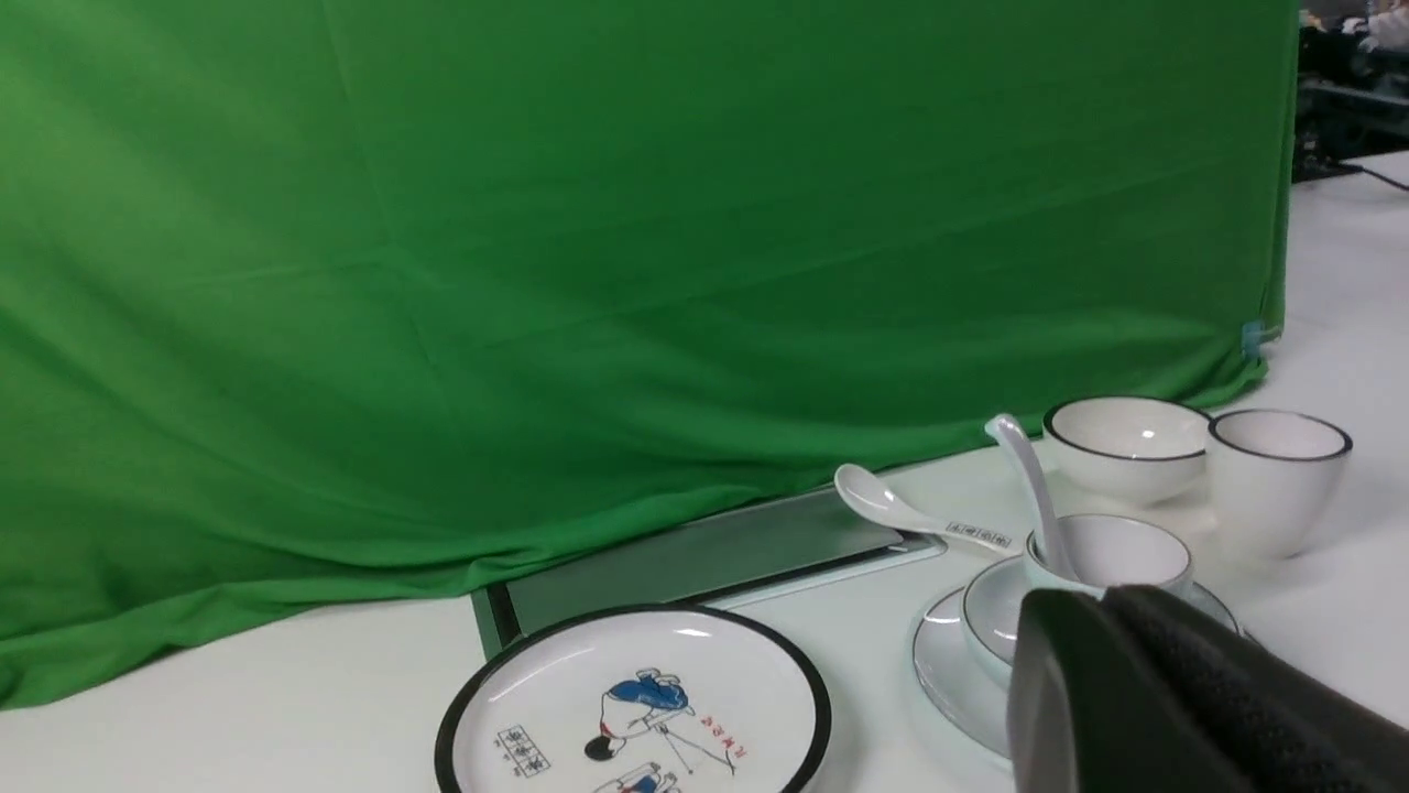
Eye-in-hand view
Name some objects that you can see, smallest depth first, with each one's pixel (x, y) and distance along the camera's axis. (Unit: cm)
white ceramic spoon: [1013, 440], 47.6 cm
small white bowl: [1104, 551], 48.3 cm
white saucer: [946, 669], 51.2 cm
white plate with black rim: [654, 698], 51.6 cm
white cup: [1273, 474], 57.2 cm
green cloth: [304, 304], 58.2 cm
white ceramic spoon: [858, 487], 67.7 cm
small white bowl: [1137, 451], 70.3 cm

